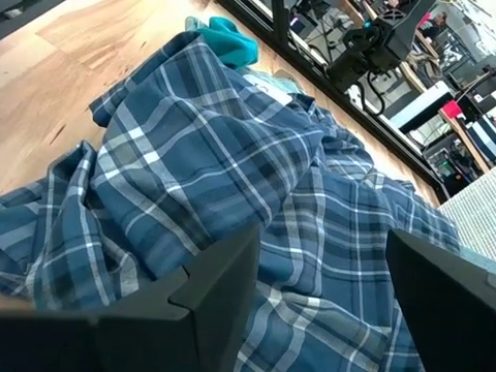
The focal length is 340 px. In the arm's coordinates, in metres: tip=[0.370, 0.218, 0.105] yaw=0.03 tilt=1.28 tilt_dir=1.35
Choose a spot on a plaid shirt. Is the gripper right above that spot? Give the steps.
Plaid shirt: at (216, 160)
Where the gripper would land: (161, 352)
Error right in the image ≈ -0.030 m, ignoring height (the point only appears right of the landing spot because of the viewpoint)
Error up in the image ≈ 0.047 m
Image right, in the arm's axes = (cos(yaw), sin(yaw)) = (cos(0.03), sin(0.03)) = (1.000, 0.030)
Image up, in the arm's axes = (-sin(yaw), cos(yaw)) = (-0.030, 1.000)
Move = error right × image right + error up × image up = -0.030 × (1.000, 0.030) + 0.047 × (-0.030, 1.000) = (-0.031, 0.046) m
New position = tip + move = (0.370, 0.218) + (-0.031, 0.046) = (0.339, 0.264) m
Length of the move = √((-0.031)² + 0.046²) = 0.055 m
Lined up (within 0.02 m)? 0.055 ≥ 0.02, so no
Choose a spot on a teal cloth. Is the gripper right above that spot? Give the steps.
Teal cloth: at (235, 48)
Where the gripper would land: (161, 352)
Error right in the image ≈ -0.034 m, ignoring height (the point only appears right of the landing spot because of the viewpoint)
Error up in the image ≈ 0.191 m
Image right, in the arm's axes = (cos(yaw), sin(yaw)) = (cos(0.03), sin(0.03)) = (1.000, 0.030)
Image up, in the arm's axes = (-sin(yaw), cos(yaw)) = (-0.030, 1.000)
Move = error right × image right + error up × image up = -0.034 × (1.000, 0.030) + 0.191 × (-0.030, 1.000) = (-0.040, 0.190) m
New position = tip + move = (0.370, 0.218) + (-0.040, 0.190) = (0.330, 0.408) m
Length of the move = √((-0.040)² + 0.190²) = 0.194 m
Lined up (within 0.02 m)? 0.194 ≥ 0.02, so no
